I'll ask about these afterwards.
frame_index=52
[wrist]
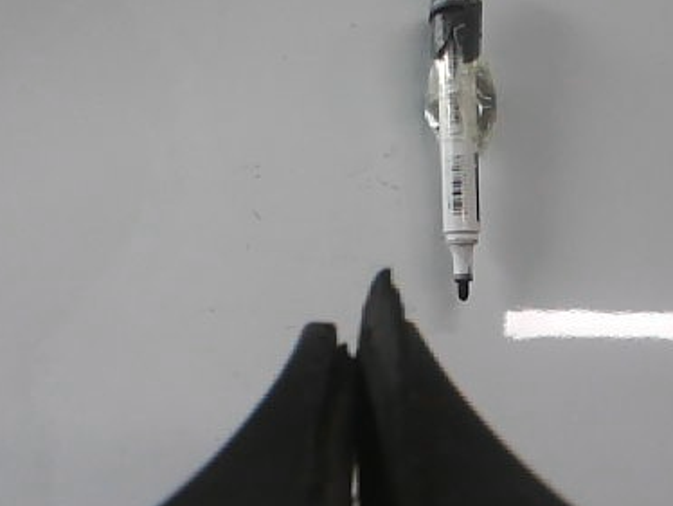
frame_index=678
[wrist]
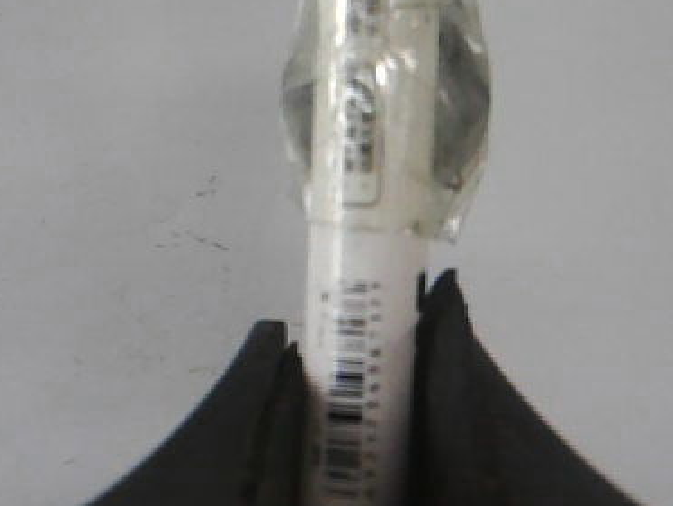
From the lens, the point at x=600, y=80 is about 21.7 cm away.
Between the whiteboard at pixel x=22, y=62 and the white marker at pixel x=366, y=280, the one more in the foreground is the white marker.
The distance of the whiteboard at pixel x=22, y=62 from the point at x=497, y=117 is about 11.8 cm.
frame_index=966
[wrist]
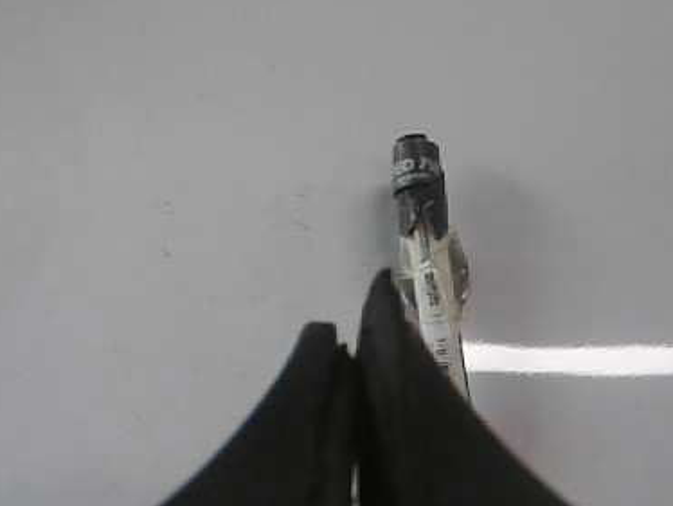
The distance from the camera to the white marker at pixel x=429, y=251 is 34.6 cm.
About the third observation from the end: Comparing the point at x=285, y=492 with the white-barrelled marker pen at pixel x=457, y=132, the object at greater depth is the white-barrelled marker pen at pixel x=457, y=132.
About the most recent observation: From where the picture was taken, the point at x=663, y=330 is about 36.4 cm away.
